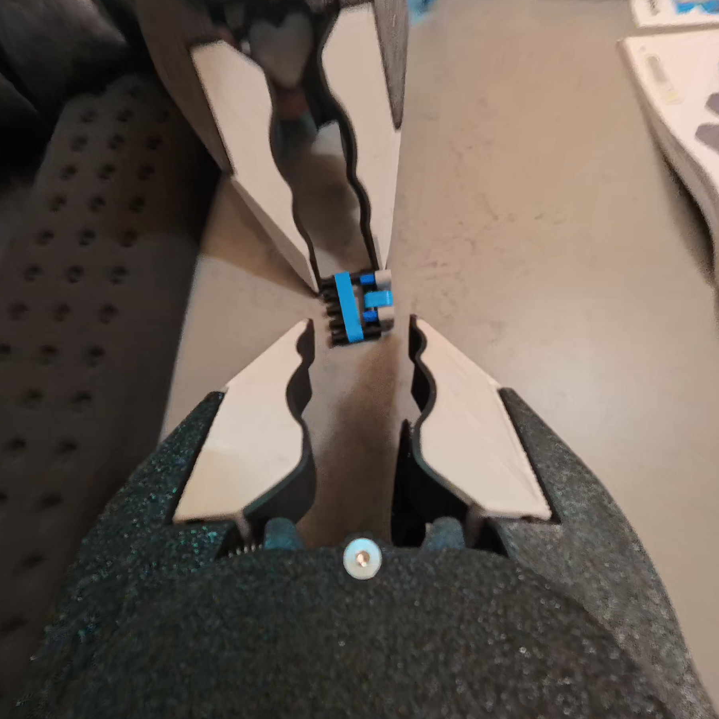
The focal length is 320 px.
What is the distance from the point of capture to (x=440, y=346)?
0.363 feet

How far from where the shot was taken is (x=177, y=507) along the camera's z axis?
0.211 ft

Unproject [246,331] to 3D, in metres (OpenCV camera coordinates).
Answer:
(-0.061, -0.015, 0.175)

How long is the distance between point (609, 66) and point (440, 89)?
0.372ft

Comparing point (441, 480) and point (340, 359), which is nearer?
point (441, 480)

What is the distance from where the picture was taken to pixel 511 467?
7.0 centimetres

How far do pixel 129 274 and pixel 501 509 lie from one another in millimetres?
192

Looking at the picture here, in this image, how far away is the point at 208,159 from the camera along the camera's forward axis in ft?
0.65

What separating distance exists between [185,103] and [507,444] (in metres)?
0.16

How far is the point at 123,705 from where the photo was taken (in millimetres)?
40

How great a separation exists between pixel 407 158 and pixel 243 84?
0.356 ft

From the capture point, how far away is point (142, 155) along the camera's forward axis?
0.18m

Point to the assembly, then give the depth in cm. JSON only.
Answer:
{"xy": [348, 307], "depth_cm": 16.5}

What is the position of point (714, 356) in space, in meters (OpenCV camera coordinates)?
(0.176, -0.001, 0.154)

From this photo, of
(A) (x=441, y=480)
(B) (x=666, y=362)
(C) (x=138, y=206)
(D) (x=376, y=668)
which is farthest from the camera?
(C) (x=138, y=206)

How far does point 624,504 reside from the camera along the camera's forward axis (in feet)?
0.46

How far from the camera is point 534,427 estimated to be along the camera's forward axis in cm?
7.9

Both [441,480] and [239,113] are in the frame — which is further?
[239,113]
